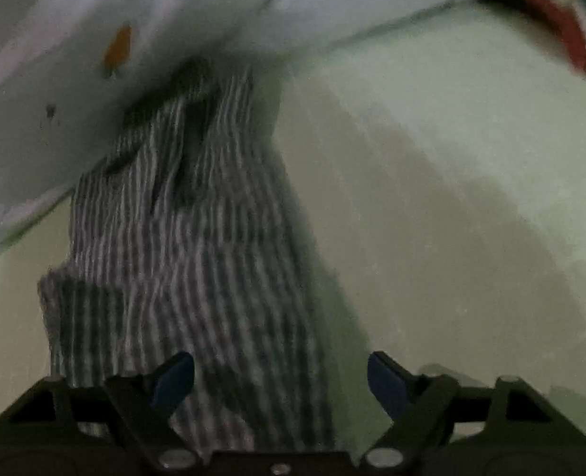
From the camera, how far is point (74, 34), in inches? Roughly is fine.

12 inches

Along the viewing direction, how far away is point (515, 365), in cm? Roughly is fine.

17 centimeters

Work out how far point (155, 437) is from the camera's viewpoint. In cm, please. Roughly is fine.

6 centimeters

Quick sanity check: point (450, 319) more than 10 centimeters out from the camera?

Yep

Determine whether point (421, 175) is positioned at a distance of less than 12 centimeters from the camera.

Nope

